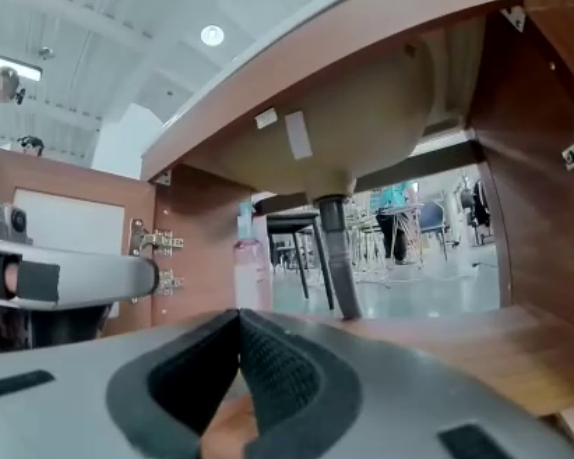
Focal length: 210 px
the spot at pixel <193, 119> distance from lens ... 239 millimetres
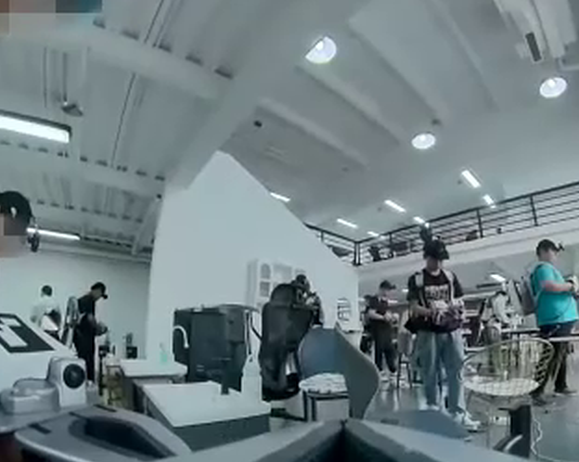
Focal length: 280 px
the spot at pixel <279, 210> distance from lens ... 4866 millimetres
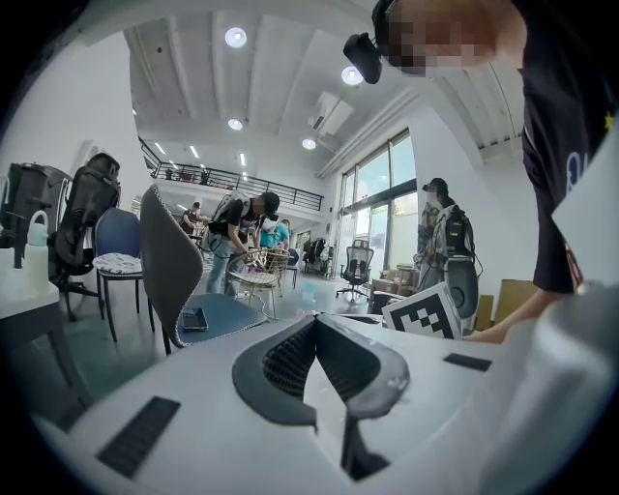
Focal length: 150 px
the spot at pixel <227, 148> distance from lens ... 5042 millimetres
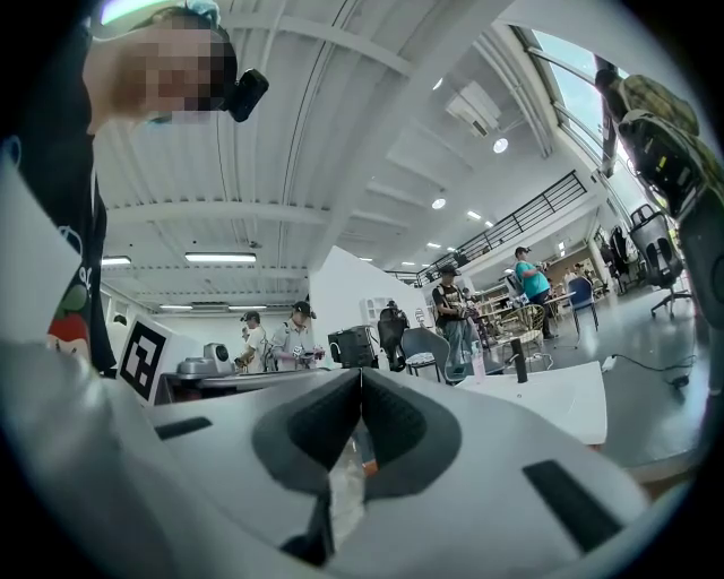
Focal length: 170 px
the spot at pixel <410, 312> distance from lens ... 5049 millimetres
